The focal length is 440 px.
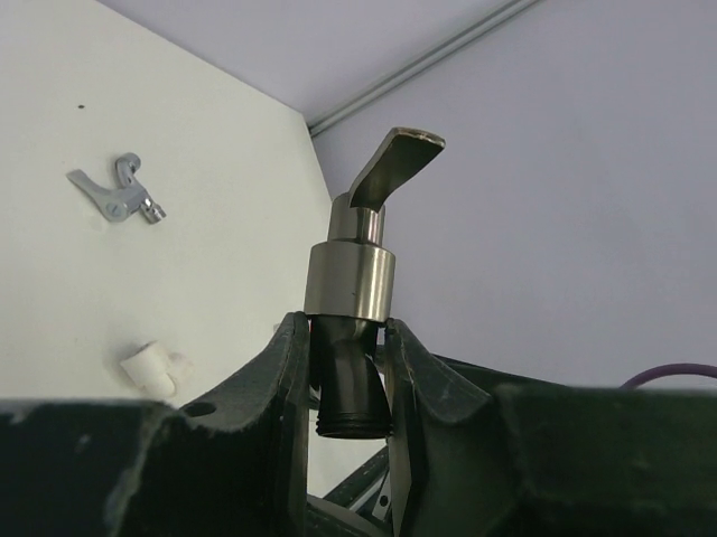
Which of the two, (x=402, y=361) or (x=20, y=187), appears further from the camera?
(x=20, y=187)

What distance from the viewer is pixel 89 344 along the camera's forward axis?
1.300 feet

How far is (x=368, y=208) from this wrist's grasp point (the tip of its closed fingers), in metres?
0.040

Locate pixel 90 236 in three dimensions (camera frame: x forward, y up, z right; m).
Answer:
(0.435, 0.034, -0.269)

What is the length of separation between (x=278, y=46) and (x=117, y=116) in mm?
339

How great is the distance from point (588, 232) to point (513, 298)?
17.4 cm

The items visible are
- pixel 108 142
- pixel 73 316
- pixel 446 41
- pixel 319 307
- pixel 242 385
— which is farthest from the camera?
pixel 446 41

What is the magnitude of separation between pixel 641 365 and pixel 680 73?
1.593ft

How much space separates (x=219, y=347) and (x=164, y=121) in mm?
313

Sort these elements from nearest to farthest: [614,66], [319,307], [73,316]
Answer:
[319,307] < [73,316] < [614,66]

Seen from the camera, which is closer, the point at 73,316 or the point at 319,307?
the point at 319,307

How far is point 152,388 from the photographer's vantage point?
413mm

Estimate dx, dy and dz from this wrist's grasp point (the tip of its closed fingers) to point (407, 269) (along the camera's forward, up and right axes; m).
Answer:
(0.773, 0.022, 0.103)

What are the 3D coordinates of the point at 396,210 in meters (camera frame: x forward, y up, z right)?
(0.937, 0.128, 0.077)

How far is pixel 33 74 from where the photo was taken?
44.5cm

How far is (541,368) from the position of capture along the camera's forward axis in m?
0.800

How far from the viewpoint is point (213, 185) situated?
62.4cm

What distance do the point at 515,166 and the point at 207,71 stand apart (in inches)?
22.47

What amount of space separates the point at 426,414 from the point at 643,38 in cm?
91.6

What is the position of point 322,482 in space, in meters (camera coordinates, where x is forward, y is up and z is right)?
(0.595, -0.289, -0.051)

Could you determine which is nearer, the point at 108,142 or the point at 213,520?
the point at 213,520

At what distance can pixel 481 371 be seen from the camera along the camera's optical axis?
0.225m

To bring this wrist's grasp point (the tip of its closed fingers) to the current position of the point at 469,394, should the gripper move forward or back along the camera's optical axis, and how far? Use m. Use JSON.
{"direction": "back", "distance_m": 0.068}

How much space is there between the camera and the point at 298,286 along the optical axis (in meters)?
0.717

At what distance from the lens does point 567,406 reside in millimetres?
34

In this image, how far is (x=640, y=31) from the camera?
73.9 centimetres

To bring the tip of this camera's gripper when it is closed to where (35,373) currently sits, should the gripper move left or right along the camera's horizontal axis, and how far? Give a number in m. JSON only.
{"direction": "left", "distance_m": 0.258}
